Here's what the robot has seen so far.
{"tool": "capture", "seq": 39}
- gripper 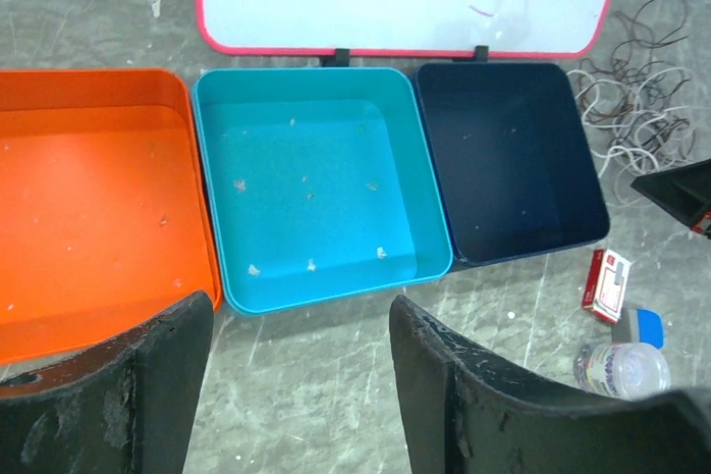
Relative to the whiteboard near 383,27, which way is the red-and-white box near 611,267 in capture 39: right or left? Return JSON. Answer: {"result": "right"}
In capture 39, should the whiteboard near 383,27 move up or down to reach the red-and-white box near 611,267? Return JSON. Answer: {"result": "down"}
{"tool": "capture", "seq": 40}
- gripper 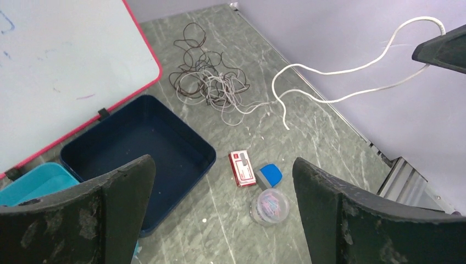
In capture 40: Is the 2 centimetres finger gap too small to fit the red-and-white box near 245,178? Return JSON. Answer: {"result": true}
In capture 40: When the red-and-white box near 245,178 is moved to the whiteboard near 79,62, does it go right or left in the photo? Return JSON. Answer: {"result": "left"}
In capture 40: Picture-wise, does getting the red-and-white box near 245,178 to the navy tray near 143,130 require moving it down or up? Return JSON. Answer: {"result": "up"}
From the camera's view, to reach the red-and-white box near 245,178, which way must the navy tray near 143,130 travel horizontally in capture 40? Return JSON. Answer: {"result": "right"}
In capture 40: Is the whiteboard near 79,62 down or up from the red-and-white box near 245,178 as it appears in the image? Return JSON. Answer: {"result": "up"}
